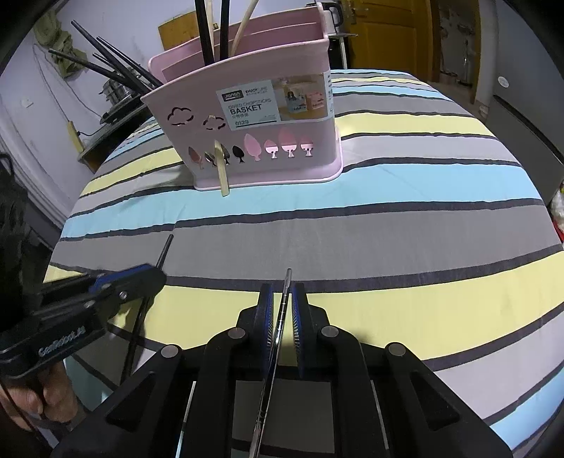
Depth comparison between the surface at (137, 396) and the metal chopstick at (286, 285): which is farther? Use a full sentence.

Measured from the camera, the farther of the surface at (137, 396) and the metal chopstick at (286, 285) is the metal chopstick at (286, 285).

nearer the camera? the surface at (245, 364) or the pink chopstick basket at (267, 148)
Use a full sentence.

Measured from the camera, the closer of the surface at (245, 364) and the pink chopstick basket at (267, 148) is the surface at (245, 364).

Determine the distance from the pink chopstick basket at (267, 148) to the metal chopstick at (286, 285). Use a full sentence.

Between the pink chopstick basket at (267, 148) and the metal chopstick at (286, 285), the distance is 10.2 cm.

